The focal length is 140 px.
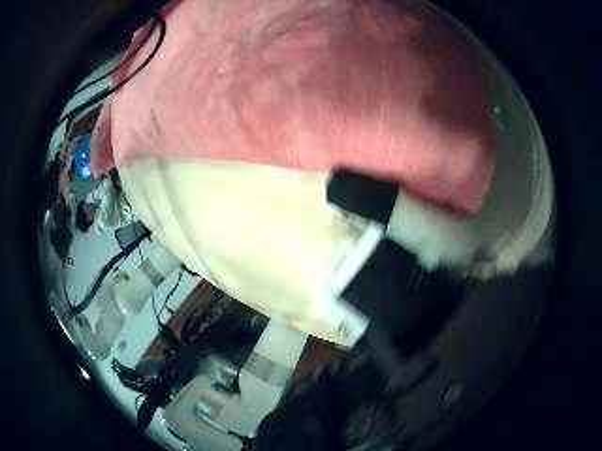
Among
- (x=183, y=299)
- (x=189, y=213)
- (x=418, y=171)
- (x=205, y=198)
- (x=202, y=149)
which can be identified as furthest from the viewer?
(x=183, y=299)

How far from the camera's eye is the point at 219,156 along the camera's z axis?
0.074 m

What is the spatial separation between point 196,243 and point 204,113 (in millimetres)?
169

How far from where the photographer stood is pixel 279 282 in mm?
134

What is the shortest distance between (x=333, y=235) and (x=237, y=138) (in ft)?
0.239

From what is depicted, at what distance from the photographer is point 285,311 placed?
185 mm

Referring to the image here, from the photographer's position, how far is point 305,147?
5.5 cm

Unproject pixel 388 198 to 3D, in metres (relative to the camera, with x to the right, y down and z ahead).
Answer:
(0.033, -0.008, 0.045)

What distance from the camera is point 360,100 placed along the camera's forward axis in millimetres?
37

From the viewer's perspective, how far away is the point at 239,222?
0.102 metres

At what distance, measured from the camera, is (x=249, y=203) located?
8.7cm

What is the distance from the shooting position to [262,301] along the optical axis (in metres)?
0.197

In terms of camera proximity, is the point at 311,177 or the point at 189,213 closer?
the point at 311,177

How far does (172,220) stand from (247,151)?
7.88 inches

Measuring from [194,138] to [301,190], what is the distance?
81 mm

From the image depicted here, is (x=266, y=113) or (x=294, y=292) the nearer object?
(x=266, y=113)

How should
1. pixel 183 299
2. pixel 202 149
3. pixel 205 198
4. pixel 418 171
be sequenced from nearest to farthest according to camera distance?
pixel 418 171 → pixel 202 149 → pixel 205 198 → pixel 183 299

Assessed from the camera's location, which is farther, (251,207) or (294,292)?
(294,292)

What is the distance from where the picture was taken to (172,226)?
0.189 metres

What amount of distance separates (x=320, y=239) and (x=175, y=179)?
14.4cm

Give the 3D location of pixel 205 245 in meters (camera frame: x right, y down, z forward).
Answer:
(-0.113, 0.030, 0.159)

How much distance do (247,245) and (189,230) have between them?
0.108 meters

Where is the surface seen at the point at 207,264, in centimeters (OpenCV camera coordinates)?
(-14.3, 6.9, 20.3)
